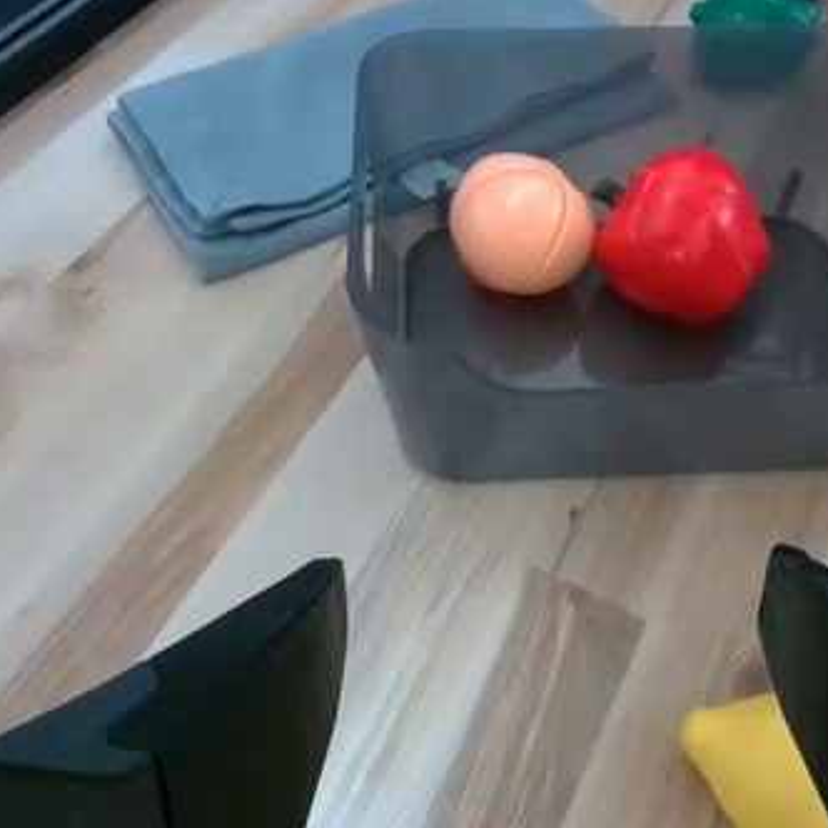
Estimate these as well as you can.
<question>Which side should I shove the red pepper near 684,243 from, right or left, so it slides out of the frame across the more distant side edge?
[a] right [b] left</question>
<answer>a</answer>
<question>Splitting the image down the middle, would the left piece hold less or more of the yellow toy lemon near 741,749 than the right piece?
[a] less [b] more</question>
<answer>a</answer>
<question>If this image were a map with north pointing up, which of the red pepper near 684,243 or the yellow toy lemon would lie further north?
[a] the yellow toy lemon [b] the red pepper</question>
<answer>b</answer>
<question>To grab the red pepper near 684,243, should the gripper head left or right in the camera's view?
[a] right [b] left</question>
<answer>a</answer>
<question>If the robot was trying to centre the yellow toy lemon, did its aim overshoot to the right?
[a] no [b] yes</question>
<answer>a</answer>
